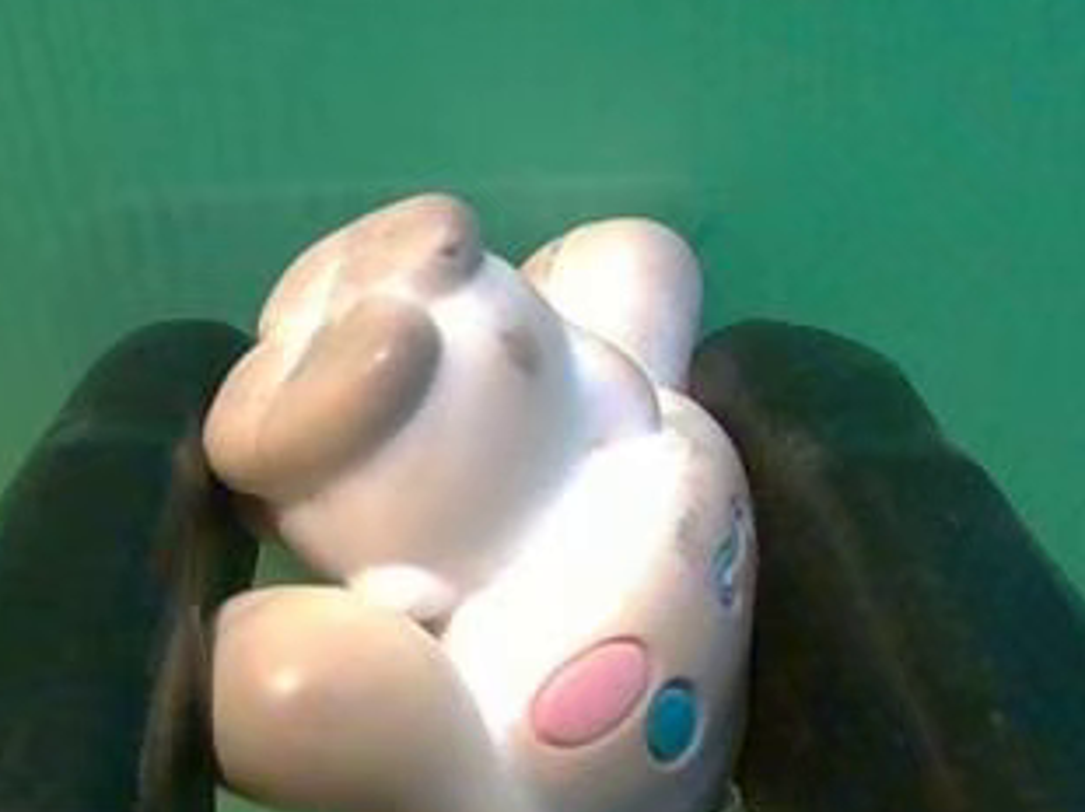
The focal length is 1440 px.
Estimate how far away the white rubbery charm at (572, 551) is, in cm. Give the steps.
Physical size ≈ 2.5 cm
Edges: (301, 559), (753, 547)
Apparent size = √((753 - 301)² + (559 - 547)²) = 452 px
Distance = focal length × physical size / apparent size = 1440 × 2.5 / 452 = 8.0 cm
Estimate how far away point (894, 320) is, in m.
0.102
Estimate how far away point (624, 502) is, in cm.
7.8
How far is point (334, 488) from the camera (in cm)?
7.7
